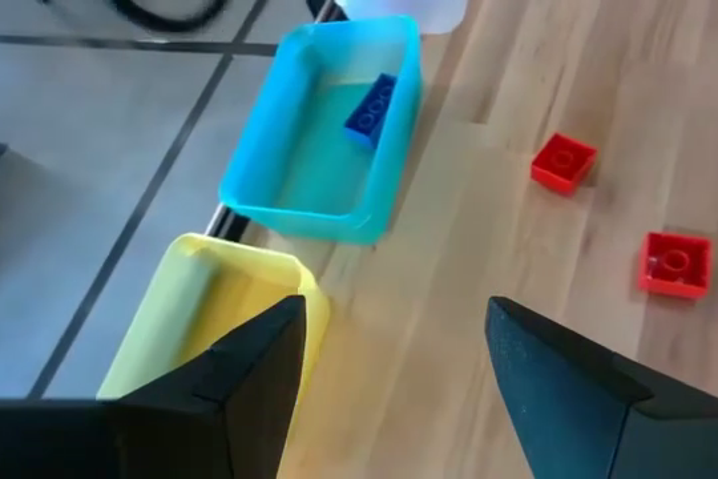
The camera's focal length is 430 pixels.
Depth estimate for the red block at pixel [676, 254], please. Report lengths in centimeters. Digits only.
25.1

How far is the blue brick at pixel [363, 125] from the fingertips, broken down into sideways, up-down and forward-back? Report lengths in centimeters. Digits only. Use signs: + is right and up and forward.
[-1.2, 2.5, 28.0]

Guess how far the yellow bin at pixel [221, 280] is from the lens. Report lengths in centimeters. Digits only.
37.1

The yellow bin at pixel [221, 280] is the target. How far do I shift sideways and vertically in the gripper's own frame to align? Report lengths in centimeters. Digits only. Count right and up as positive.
[-13.5, -10.1]

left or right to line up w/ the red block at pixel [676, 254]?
right

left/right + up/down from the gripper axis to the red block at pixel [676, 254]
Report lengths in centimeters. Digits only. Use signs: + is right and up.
[17.2, -3.6]

